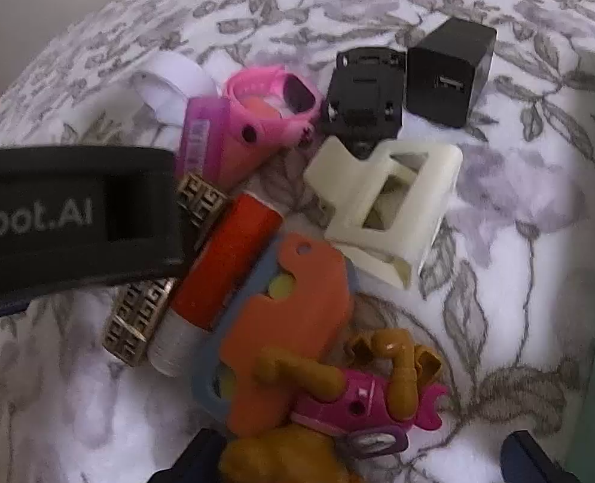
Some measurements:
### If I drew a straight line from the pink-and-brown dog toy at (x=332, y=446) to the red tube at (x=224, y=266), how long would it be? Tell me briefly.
7.2 cm or so.

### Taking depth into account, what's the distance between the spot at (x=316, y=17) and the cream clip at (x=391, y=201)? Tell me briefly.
I'd say 19.8 cm.

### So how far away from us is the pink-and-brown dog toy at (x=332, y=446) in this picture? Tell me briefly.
9.2 cm or so.

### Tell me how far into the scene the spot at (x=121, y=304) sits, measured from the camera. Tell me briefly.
Roughly 13.5 cm from the viewpoint.

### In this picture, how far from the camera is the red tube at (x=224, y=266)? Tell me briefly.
The red tube at (x=224, y=266) sits about 13.1 cm away.

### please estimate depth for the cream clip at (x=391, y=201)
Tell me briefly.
Its depth is about 12.7 cm.

